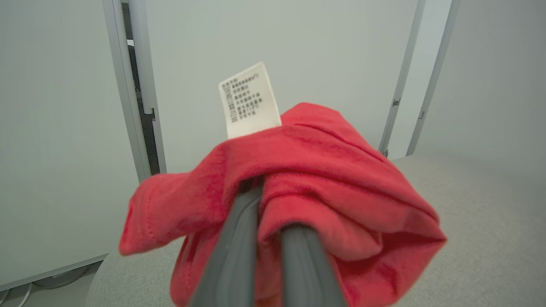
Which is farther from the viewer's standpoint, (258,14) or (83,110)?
(258,14)

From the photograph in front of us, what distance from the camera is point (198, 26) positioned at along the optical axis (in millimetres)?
499

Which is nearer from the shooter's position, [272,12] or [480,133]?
[272,12]

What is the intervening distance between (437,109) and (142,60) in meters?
1.056

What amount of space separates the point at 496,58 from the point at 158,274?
108.2 centimetres

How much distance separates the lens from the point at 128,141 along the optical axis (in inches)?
20.66

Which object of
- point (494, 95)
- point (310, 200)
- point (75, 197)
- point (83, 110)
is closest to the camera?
point (310, 200)

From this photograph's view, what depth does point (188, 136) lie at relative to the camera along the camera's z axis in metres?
0.597

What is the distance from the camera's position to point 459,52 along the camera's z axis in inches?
28.93

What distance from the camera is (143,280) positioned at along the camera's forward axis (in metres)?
0.279

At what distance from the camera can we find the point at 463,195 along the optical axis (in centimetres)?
46.6

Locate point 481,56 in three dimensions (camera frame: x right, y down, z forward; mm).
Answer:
(727, -333, 675)

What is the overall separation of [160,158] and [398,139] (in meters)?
1.060

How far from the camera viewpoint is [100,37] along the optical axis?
0.421 metres

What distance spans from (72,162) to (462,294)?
78.0 cm

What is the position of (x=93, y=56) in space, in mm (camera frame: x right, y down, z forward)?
(-382, -204, 427)

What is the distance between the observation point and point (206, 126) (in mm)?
610

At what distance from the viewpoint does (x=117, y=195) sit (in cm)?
56.0

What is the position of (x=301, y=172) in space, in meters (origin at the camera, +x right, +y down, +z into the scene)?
(0.011, 0.007, 0.077)

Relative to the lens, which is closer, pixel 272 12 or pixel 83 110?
pixel 83 110

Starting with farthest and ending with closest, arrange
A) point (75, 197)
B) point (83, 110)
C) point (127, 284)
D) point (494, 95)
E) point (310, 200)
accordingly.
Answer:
point (494, 95) → point (75, 197) → point (83, 110) → point (127, 284) → point (310, 200)

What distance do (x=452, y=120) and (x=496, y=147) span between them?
6.74 inches

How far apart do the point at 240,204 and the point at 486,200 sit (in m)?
0.639
